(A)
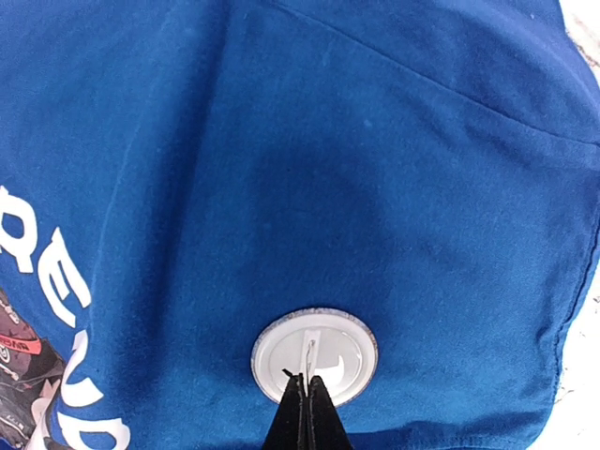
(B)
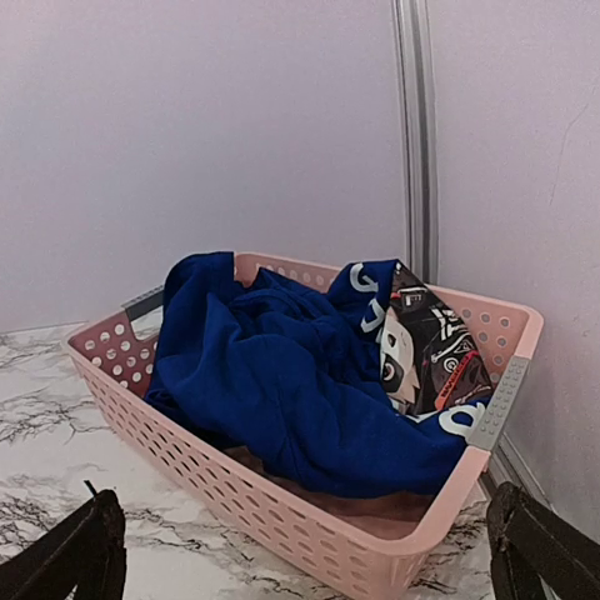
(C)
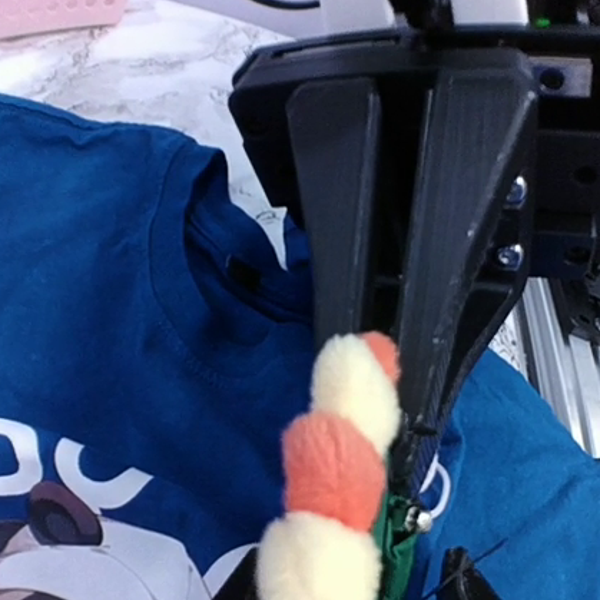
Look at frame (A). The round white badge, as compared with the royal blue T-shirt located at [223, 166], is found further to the right in the image.
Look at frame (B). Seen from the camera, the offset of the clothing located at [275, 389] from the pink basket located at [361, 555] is 37 millimetres left, 46 millimetres up and 97 millimetres forward.
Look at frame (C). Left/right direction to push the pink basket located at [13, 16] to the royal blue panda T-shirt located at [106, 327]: right.
